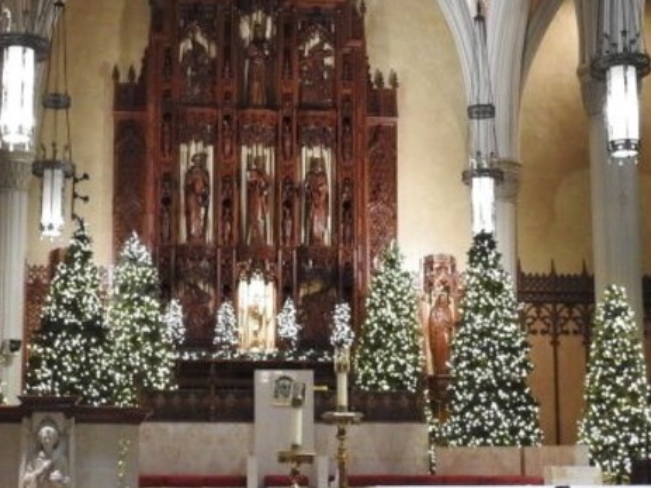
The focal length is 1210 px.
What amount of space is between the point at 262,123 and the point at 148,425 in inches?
456

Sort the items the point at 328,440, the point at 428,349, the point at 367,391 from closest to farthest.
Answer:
the point at 328,440 → the point at 367,391 → the point at 428,349

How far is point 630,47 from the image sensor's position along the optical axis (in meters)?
16.7

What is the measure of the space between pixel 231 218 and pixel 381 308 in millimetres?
5094

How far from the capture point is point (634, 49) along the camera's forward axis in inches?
684

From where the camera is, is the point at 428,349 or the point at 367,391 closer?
the point at 367,391

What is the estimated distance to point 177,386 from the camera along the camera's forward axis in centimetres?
2275

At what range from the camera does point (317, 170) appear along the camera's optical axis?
88.1 ft

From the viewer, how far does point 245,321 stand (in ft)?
82.5

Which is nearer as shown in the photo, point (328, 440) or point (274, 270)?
point (328, 440)

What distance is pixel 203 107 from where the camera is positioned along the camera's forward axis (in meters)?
26.6

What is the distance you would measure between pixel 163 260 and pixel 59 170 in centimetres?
556

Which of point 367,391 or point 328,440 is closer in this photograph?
point 328,440

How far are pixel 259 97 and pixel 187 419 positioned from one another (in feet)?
38.0

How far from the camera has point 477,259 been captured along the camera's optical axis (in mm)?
18549

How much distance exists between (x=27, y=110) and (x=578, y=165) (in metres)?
16.7

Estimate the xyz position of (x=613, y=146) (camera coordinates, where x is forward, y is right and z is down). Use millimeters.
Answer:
(13694, 3190, -1068)

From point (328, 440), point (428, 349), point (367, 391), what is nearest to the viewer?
point (328, 440)

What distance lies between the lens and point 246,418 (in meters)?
17.1

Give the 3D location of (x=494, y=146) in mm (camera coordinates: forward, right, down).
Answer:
(26228, 3586, -2056)

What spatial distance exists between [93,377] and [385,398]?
172 inches

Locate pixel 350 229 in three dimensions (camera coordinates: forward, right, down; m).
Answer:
(26.65, 0.54, -0.30)

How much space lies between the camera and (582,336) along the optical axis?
2708 centimetres
